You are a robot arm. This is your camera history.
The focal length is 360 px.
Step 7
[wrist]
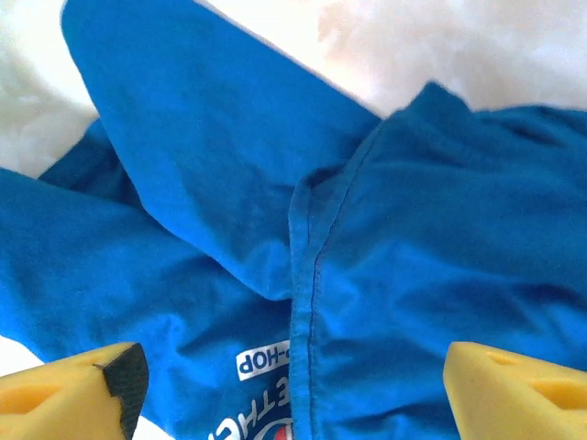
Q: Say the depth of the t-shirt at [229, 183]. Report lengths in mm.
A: About 203 mm from the camera.
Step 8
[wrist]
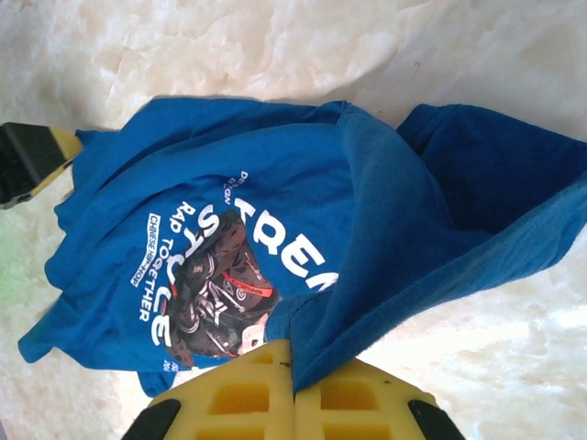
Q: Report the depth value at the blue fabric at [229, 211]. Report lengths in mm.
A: Maybe 316 mm.
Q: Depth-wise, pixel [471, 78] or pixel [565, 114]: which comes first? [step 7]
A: pixel [565, 114]
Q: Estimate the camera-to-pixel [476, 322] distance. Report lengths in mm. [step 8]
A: Around 257 mm.
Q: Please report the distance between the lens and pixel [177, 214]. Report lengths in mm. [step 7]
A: The camera is 185 mm from pixel [177, 214].
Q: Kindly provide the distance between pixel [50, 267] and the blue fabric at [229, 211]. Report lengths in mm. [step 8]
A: Best guess: 287 mm.
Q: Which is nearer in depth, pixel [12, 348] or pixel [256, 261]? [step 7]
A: Pixel [256, 261] is nearer the lens.
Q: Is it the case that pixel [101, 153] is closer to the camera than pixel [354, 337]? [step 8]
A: No
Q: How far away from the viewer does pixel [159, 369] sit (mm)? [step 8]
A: The camera is 391 mm from pixel [159, 369].
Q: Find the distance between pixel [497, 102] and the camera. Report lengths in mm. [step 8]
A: Estimated at 229 mm.
